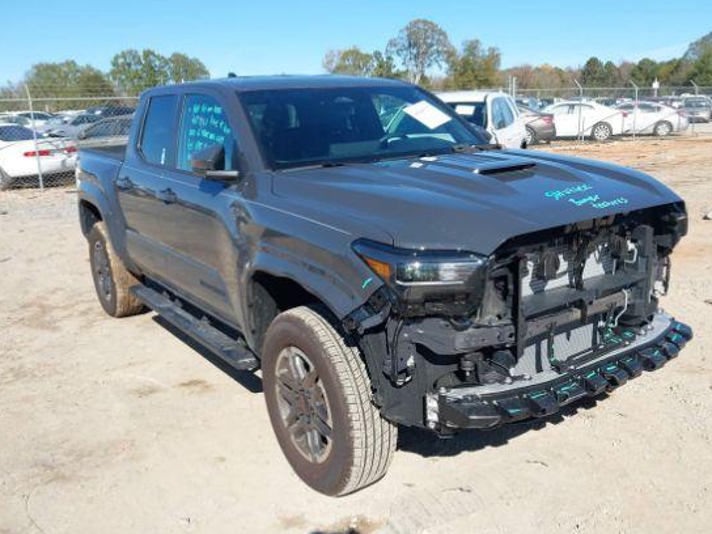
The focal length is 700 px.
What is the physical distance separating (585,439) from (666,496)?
588mm

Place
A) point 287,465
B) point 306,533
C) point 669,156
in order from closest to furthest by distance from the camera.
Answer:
point 306,533 < point 287,465 < point 669,156

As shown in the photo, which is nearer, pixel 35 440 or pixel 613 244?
pixel 613 244

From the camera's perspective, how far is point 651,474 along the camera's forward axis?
3353 millimetres

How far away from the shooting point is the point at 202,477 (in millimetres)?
3583

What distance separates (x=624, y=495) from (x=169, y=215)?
3.07 m

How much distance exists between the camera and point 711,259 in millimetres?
7083

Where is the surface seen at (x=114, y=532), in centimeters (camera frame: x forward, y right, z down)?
(317, -108, 119)

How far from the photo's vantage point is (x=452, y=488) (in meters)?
3.34

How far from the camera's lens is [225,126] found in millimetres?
3935

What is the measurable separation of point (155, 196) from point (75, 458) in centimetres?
173

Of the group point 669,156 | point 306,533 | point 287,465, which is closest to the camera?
point 306,533

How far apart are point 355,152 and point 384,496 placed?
183 cm

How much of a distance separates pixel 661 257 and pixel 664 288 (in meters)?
0.18

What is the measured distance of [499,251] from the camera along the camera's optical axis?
2786 millimetres

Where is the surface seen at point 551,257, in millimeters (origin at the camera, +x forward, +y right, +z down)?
(3034, 857, -43)

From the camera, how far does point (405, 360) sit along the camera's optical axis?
2.76 m

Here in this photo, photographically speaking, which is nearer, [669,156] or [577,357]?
[577,357]

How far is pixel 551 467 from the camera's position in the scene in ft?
11.3

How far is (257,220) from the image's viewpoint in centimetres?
344

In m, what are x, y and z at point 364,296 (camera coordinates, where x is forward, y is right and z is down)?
(2.76, 0.03, 0.12)

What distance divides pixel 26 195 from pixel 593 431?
46.0 ft

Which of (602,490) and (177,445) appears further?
(177,445)
